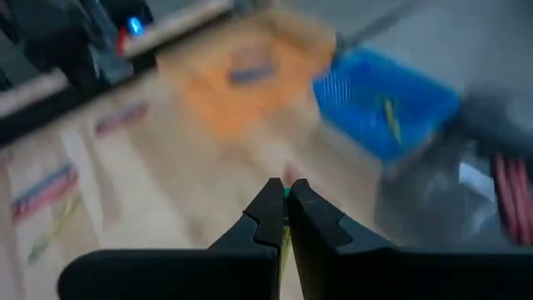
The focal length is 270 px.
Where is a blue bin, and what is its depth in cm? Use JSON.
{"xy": [365, 79], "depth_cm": 42.0}
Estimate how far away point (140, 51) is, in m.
0.578
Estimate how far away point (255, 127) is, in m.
0.417
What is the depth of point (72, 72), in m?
0.476
